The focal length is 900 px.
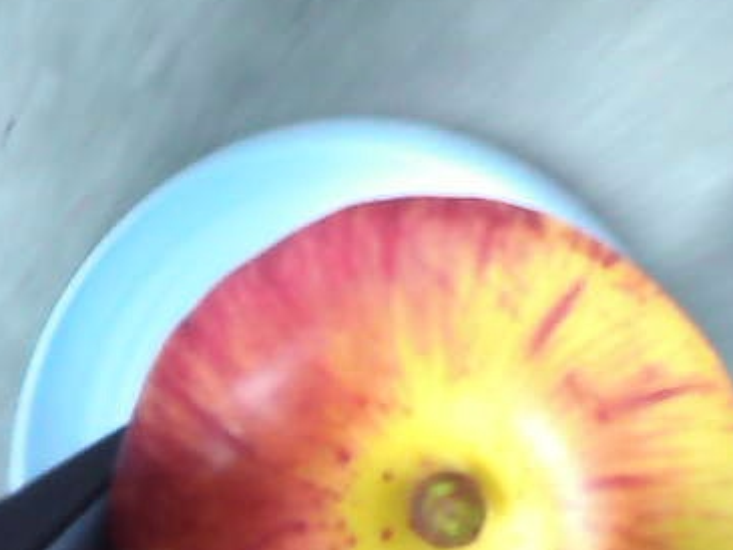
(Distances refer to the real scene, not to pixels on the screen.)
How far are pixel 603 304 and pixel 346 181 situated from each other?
0.644 feet

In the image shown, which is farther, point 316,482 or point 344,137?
point 344,137

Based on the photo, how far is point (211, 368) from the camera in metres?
0.092

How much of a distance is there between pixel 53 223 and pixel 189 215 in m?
0.069

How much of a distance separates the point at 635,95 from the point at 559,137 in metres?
0.027

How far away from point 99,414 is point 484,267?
252mm

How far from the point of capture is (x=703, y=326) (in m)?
0.259

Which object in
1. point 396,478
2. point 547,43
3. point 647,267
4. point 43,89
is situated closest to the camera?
point 396,478

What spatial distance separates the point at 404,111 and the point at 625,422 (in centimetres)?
22.4

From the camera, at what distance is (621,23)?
280mm

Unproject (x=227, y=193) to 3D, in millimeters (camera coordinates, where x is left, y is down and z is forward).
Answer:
(43, -25, 286)

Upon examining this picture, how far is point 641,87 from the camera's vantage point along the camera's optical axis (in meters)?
0.275

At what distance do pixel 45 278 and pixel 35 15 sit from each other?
10.1 centimetres

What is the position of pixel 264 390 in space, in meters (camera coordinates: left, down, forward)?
(0.010, 0.011, 0.088)

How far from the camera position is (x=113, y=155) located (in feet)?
1.083

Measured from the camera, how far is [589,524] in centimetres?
8.5

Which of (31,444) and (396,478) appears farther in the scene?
(31,444)

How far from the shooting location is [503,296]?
3.49 inches

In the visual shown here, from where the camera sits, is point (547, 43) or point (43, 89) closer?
point (547, 43)

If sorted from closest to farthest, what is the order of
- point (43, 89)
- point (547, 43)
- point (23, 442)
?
point (547, 43)
point (23, 442)
point (43, 89)

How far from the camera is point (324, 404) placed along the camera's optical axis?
8.7cm

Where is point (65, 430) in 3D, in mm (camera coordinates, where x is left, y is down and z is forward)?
(100, 52, 318)

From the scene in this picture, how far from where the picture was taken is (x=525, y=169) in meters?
0.271
